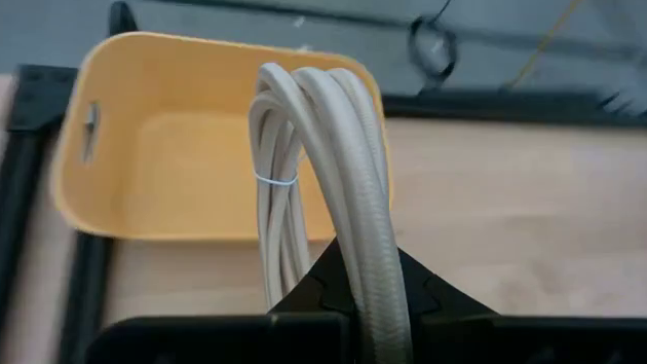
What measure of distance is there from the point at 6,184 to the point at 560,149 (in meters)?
0.540

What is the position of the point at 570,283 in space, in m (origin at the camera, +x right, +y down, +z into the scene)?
(0.247, 0.101, 0.326)

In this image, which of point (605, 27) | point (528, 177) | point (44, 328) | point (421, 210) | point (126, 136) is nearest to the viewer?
point (44, 328)

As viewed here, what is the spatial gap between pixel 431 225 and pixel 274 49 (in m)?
0.210

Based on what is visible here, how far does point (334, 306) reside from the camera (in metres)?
0.061

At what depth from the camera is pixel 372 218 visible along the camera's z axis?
0.069 m

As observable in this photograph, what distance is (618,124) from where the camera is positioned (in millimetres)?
440

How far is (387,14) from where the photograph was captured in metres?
1.693

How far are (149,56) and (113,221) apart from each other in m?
0.125

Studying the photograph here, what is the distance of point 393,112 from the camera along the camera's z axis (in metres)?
0.349

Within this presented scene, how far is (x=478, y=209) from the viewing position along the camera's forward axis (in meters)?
0.336

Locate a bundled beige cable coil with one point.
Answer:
(334, 151)

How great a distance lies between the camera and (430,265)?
0.300 meters

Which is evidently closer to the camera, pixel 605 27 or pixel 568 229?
pixel 568 229

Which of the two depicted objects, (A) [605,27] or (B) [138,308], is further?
(A) [605,27]

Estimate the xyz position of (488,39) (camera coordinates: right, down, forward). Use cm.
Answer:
(91.1, -78.6, 182.2)

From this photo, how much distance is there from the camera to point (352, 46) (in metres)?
1.544

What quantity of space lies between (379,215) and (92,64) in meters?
0.235
